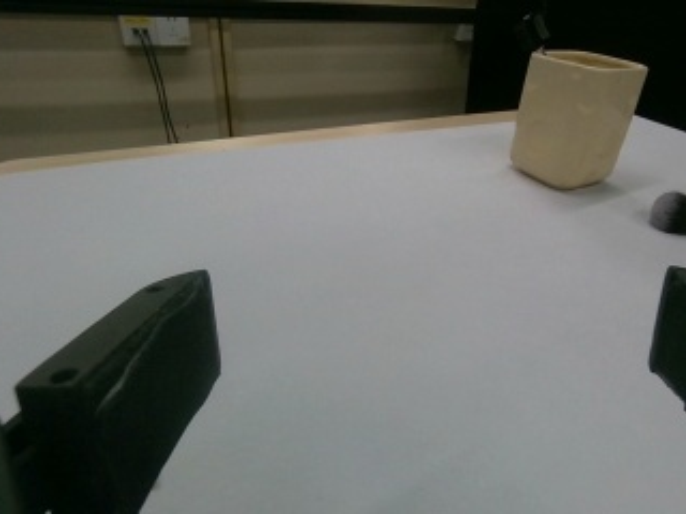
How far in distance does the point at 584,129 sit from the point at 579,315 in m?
0.193

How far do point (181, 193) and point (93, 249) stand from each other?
8.8cm

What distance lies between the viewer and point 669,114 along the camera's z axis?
0.916 meters

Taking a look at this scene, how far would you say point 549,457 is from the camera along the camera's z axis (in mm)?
186

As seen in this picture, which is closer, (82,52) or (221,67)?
(82,52)

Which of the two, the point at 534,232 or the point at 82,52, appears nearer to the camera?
the point at 534,232

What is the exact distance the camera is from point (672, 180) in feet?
1.456

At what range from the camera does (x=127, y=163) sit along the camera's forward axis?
16.69 inches

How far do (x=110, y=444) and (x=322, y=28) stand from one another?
1.642 meters

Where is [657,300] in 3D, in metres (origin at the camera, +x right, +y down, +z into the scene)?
(0.200, 0.028, 0.276)

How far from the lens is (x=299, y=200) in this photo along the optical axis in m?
0.379

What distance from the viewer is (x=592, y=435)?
194 millimetres

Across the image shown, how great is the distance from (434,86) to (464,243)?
5.350 ft

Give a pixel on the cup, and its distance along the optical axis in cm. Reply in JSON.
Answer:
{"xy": [577, 118], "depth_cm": 37.3}

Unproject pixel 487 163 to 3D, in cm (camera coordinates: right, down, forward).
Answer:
(14.7, -9.5, 46.1)

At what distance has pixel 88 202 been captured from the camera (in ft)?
1.196

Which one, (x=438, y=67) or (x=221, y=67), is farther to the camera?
(x=438, y=67)

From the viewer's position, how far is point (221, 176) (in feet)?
1.343
